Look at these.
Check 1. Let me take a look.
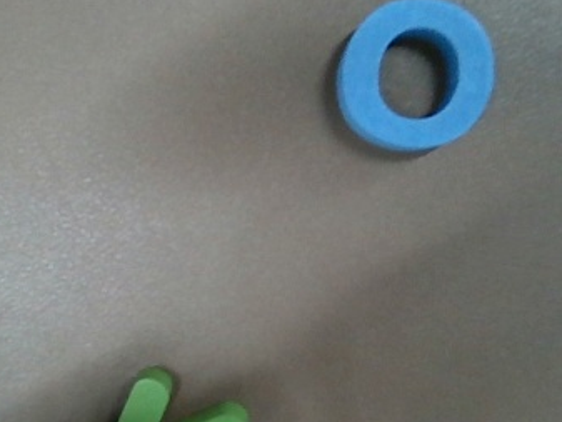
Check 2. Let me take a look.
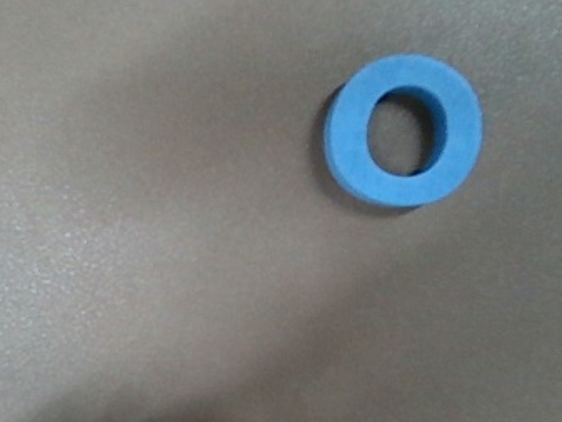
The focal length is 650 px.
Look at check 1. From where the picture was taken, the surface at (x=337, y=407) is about 15.6 cm away.
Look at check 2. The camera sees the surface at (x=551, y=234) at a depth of 15.4 cm.
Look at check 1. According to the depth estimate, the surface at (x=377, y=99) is 14.5 cm from the camera.
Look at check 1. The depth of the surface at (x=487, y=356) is 15.7 cm.
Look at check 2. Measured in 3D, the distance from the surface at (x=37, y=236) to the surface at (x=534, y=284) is 11.5 cm.
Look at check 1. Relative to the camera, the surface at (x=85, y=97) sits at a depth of 14.9 cm.
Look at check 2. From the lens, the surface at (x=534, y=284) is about 15.4 cm away.
